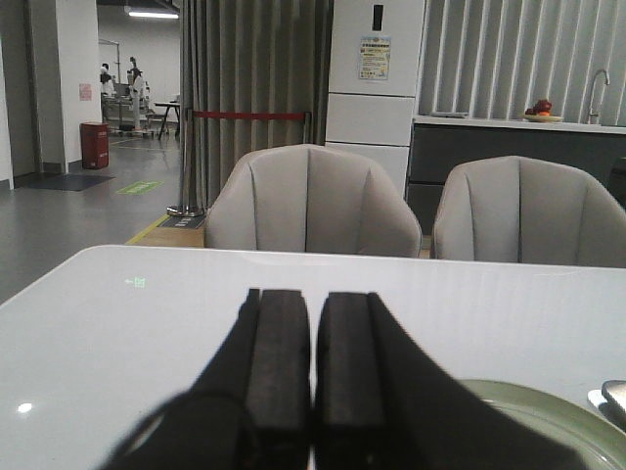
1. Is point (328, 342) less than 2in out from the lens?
No
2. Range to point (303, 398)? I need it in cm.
Around 7.9cm.
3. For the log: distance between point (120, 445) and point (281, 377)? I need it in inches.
It comes to 15.0in.
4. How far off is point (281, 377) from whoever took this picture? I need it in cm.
About 8.2cm from the camera.
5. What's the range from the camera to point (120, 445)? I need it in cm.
39.3cm.
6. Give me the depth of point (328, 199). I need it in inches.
About 45.6in from the camera.
